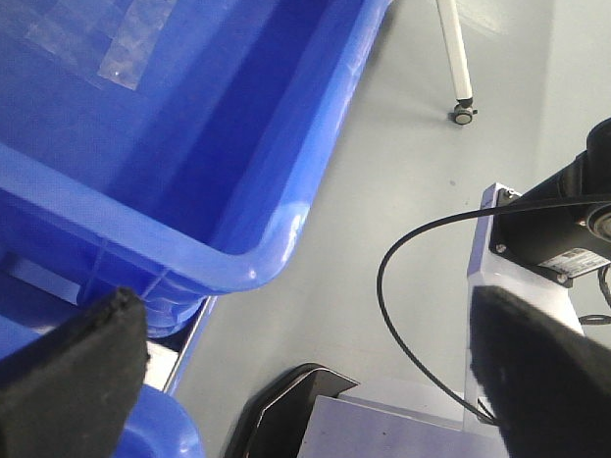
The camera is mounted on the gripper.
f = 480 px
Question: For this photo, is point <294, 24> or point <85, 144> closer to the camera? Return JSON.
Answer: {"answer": "point <85, 144>"}

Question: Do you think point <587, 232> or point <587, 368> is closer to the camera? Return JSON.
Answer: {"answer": "point <587, 368>"}

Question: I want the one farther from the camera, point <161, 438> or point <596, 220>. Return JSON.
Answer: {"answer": "point <596, 220>"}

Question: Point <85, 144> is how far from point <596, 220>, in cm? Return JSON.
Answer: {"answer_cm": 35.7}

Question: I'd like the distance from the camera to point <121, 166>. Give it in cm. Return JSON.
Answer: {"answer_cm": 33.3}

